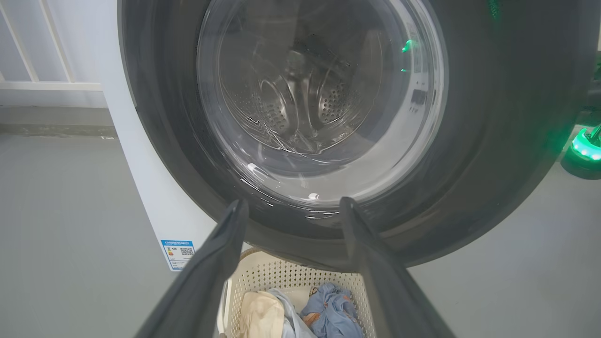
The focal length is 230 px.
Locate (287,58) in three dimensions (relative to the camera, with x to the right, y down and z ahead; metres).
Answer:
(-0.019, -0.168, 0.368)

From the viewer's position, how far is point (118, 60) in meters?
0.307

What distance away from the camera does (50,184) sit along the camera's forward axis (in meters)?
0.788

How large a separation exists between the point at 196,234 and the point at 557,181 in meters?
1.604

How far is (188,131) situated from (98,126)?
1.027 metres

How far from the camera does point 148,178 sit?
1.338 ft

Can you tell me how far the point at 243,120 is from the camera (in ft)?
1.306

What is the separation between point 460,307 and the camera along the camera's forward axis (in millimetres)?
536

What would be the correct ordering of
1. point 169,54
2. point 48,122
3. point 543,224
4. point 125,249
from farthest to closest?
point 48,122, point 543,224, point 125,249, point 169,54

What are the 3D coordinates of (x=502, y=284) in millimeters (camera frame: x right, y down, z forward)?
(540, 321, 592)

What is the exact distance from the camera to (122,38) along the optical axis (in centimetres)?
27.5

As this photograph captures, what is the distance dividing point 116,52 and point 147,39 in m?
0.063

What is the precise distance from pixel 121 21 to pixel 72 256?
0.640 m

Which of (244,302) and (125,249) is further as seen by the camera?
(125,249)

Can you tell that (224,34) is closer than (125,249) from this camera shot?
Yes

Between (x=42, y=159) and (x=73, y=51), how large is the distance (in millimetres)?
487

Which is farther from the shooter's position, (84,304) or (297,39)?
(84,304)

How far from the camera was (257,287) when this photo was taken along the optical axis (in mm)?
519

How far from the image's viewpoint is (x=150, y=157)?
0.386 metres

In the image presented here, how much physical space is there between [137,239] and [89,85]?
88.7 centimetres

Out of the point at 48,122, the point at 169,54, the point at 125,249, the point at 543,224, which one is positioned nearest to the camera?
the point at 169,54

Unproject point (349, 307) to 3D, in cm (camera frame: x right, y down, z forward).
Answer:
(9.8, 28.2, 45.3)

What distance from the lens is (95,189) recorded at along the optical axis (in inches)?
31.06
